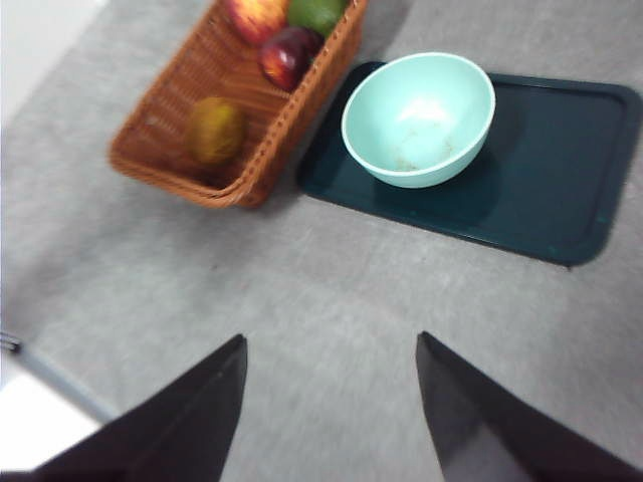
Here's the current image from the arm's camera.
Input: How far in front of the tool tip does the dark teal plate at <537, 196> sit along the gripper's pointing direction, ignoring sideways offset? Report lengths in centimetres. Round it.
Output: 24 centimetres.
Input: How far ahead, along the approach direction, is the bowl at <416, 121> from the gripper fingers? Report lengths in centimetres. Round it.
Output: It's 32 centimetres.
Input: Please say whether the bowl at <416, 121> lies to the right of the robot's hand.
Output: Yes
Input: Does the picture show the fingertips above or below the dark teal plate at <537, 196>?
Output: In the picture, the fingertips are below the dark teal plate at <537, 196>.
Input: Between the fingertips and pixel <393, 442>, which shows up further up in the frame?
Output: The fingertips are further up in the frame.
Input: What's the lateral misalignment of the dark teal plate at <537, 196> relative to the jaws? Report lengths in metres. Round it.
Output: Approximately 0.16 metres right.
